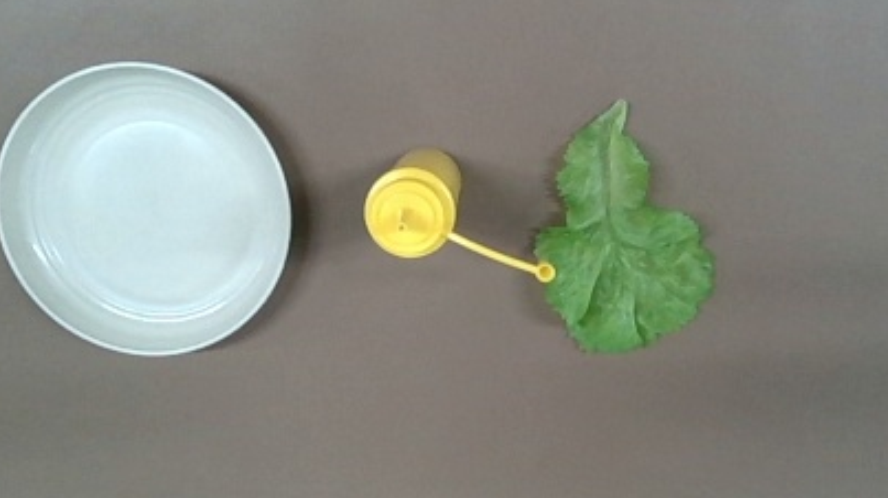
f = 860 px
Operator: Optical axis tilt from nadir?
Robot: ~12 degrees.
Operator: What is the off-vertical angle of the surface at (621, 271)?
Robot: ~86 degrees.
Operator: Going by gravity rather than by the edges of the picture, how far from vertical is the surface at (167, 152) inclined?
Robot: ~89 degrees.
